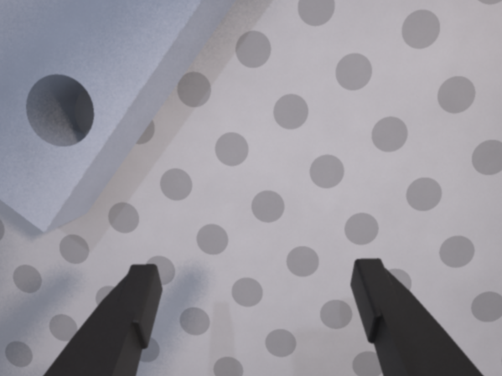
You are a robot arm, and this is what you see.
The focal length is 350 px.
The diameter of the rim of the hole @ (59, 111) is 4 centimeters.
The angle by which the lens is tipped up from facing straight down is 11 degrees.
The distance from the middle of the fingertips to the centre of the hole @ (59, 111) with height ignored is 13 centimeters.
